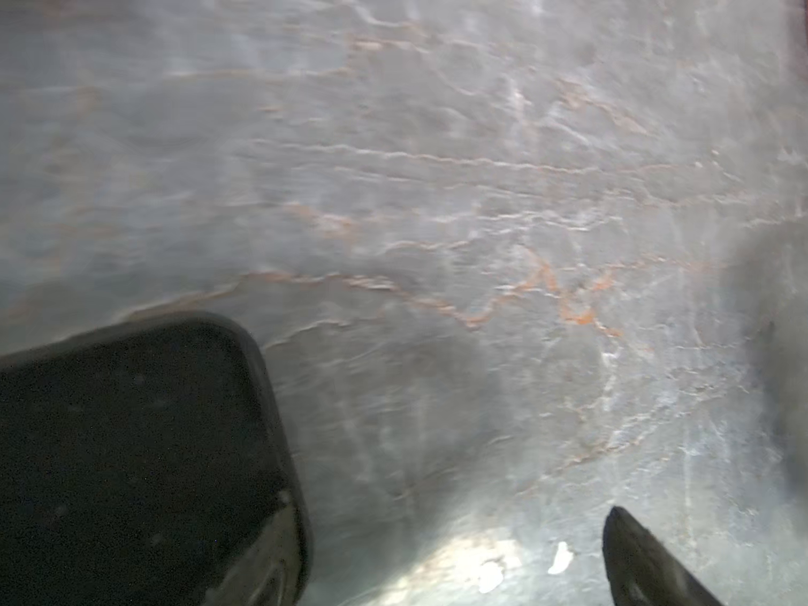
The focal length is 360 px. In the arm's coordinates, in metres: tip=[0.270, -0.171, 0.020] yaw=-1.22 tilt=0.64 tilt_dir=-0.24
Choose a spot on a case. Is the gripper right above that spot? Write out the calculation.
Case: at (89, 474)
Going straight down, the gripper lands at: (424, 498)
Error right in the picture ≈ -0.079 m
Error up in the picture ≈ 0.018 m
Picture right, in the arm's axes = (cos(yaw), sin(yaw)) = (cos(-1.22), sin(-1.22)) = (0.344, -0.939)
Picture up, in the arm's axes = (-sin(yaw), cos(yaw)) = (0.939, 0.344)
Move = error right · picture right + error up · picture up = -0.079 · (0.344, -0.939) + 0.018 · (0.939, 0.344) = (-0.010, 0.080) m
Goal = tip + move = (0.270, -0.171) + (-0.010, 0.080) = (0.260, -0.091) m
Distance to move = √((-0.010)² + 0.080²) = 0.081 m
Lined up (within 0.02 m)? 0.081 ≥ 0.02, so no
